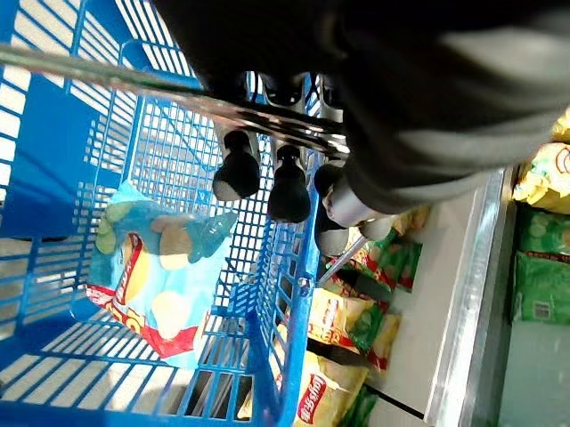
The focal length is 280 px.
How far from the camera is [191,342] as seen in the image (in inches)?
10.36

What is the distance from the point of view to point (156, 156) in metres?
0.396

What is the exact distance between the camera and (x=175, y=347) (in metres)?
0.260

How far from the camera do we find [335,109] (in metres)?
0.111

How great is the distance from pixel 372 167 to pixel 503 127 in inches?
1.07

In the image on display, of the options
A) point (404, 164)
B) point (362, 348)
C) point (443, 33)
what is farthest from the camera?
point (362, 348)

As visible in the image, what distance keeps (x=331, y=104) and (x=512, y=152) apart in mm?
68

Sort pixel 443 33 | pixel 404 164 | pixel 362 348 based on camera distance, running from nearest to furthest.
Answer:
pixel 443 33, pixel 404 164, pixel 362 348

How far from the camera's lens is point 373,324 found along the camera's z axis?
756mm

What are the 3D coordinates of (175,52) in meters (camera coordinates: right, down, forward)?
(-0.138, -0.213, 0.335)

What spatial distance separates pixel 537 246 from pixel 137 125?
2.574ft

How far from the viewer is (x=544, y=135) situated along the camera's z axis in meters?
0.056

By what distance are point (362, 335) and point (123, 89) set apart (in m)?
0.768

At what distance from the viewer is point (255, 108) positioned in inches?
3.63

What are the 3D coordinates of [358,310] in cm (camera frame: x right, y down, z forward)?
(18.2, 21.8, 75.5)

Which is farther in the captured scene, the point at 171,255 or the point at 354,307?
the point at 354,307

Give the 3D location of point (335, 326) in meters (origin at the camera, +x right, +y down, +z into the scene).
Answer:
(0.117, 0.258, 0.739)

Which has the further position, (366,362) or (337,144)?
(366,362)

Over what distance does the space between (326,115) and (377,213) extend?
4.9 cm

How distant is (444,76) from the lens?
4.6 centimetres

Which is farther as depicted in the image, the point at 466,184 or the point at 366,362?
the point at 366,362

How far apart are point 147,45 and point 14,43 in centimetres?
16.7

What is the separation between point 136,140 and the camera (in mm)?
383
